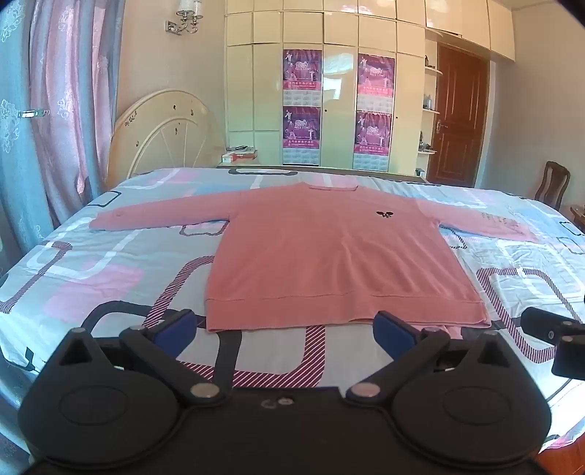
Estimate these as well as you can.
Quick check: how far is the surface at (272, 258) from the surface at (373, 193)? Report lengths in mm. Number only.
430
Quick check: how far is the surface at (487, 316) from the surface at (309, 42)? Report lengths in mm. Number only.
2819
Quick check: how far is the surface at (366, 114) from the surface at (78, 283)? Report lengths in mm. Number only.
2806
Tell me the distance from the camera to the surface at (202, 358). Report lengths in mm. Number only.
307
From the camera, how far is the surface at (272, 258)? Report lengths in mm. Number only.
481
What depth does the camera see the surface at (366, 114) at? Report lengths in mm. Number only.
2484
